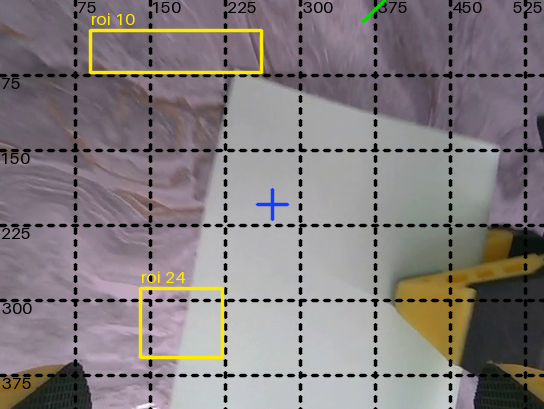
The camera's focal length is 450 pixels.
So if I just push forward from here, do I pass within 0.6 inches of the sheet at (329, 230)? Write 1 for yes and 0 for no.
0
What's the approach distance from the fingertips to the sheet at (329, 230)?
5 inches.
